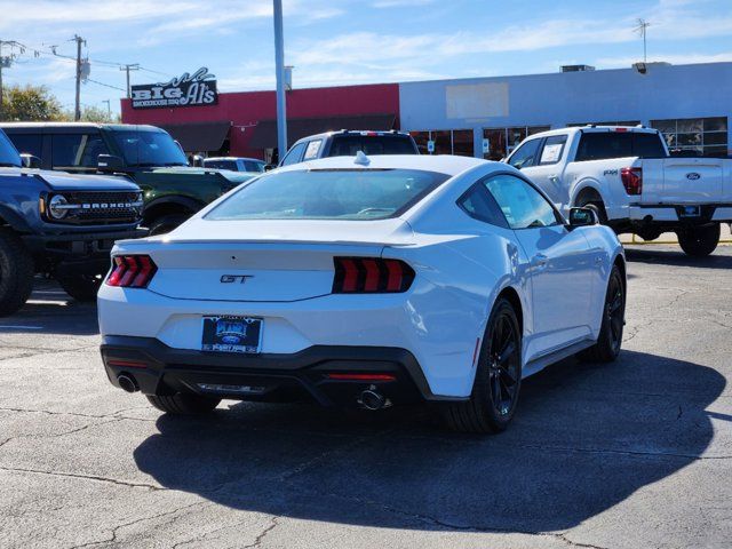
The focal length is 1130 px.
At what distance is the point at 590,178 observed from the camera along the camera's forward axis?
17469 mm

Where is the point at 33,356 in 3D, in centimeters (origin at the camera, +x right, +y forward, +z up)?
(-269, 912, -66)

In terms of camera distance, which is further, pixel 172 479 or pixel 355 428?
pixel 355 428

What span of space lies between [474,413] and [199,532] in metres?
1.85

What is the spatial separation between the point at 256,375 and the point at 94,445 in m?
1.18

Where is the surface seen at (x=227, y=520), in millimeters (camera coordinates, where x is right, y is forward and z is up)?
(-585, 4750, -1038)

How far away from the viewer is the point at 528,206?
7.38 metres

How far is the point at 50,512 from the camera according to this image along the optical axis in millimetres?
4883

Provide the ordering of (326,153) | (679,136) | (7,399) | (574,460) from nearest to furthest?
1. (574,460)
2. (7,399)
3. (326,153)
4. (679,136)

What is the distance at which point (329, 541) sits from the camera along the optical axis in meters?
4.46

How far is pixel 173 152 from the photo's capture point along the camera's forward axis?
1612cm

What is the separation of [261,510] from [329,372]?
815 millimetres

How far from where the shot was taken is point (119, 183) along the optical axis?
40.9ft

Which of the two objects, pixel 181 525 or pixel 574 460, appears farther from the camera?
pixel 574 460

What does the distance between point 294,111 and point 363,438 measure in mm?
45104

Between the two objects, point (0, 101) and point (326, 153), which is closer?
point (326, 153)

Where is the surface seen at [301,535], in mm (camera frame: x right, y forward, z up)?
(-260, 4535, -1051)

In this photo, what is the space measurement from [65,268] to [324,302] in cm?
689

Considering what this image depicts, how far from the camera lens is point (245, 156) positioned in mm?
51594

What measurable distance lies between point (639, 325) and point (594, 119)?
37.9m

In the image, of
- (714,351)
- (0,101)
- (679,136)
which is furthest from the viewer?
(0,101)

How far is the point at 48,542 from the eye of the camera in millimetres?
4484

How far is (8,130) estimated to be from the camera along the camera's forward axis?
14875 millimetres
